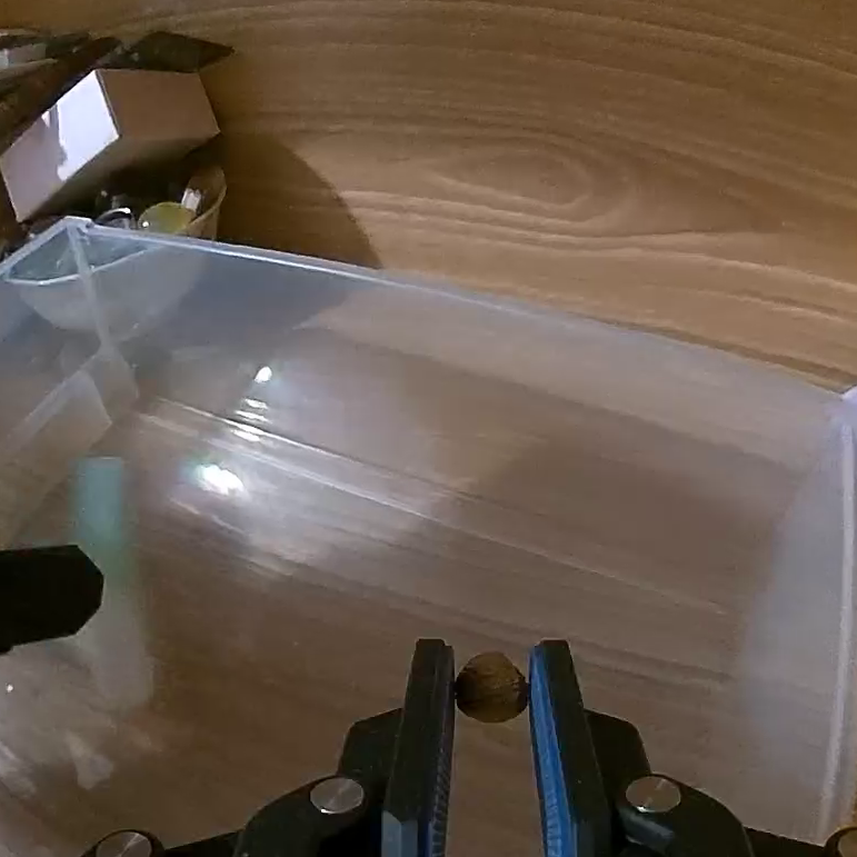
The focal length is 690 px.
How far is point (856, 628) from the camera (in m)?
0.105
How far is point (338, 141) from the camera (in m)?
0.261
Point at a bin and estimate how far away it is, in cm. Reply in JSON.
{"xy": [851, 590], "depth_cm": 11.1}
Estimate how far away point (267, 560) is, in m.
0.200
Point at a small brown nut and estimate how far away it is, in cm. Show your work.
Pixel: (492, 688)
Edge pixels: (491, 653), (491, 724)
Apparent span = 724 - 653 = 71 px
True span ≈ 1.3 cm
Distance from the camera = focal length * true span / apparent span = 690 * 1.3 / 71 = 12.6 cm
